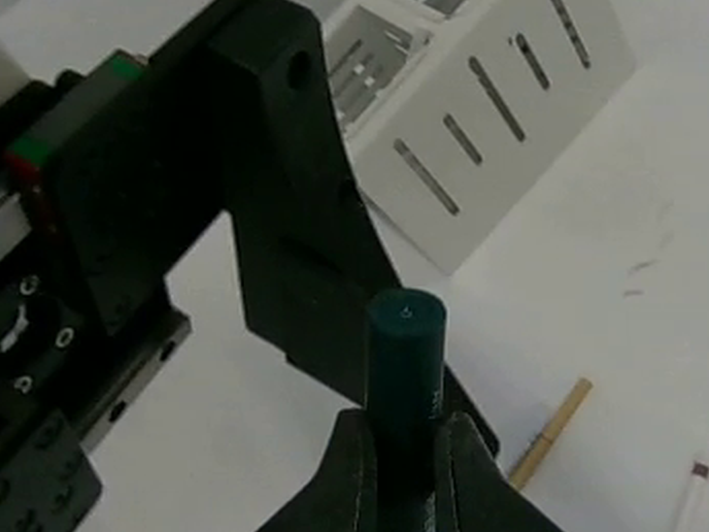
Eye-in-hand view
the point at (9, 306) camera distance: 15.9 cm.
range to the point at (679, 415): 40.4 cm.
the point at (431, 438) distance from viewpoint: 13.5 cm.
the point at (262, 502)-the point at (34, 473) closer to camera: The point at (34, 473).
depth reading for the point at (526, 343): 47.6 cm.
